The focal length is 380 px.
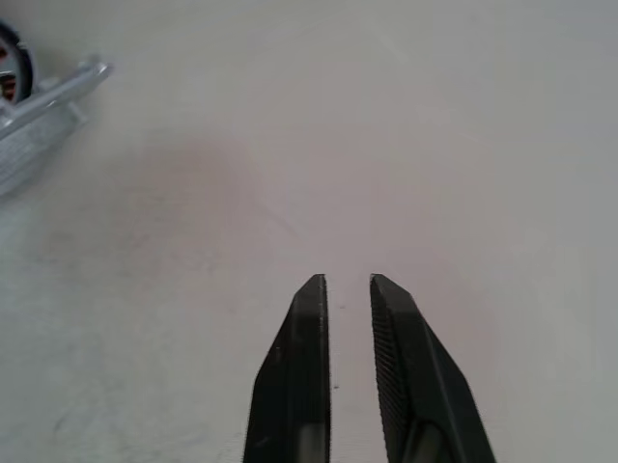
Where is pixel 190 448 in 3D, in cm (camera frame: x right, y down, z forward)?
(-3.7, 7.0, 12.5)

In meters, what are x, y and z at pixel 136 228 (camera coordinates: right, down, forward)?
(-0.067, -0.003, 0.155)

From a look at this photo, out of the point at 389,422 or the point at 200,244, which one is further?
the point at 200,244

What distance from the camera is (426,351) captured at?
7.1cm

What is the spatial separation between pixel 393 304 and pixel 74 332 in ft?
0.39

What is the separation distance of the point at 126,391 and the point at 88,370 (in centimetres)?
1.6

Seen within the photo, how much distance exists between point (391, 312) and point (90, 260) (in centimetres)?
12.2

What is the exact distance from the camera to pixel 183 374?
5.26 inches

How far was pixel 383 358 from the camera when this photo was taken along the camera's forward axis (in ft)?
0.26

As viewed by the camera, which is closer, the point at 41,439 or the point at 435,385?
the point at 435,385

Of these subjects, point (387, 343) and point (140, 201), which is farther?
point (140, 201)

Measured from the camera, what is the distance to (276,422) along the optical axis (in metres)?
0.06

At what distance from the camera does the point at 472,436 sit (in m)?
0.06

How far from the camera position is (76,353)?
13.7cm

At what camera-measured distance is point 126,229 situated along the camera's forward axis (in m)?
0.15

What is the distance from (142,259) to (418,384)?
0.12 metres

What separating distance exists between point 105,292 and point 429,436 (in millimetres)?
128

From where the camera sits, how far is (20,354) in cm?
13.5

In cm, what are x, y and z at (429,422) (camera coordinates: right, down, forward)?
(2.0, 2.9, 6.0)

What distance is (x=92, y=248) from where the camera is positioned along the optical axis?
150 millimetres

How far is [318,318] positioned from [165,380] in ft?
0.26
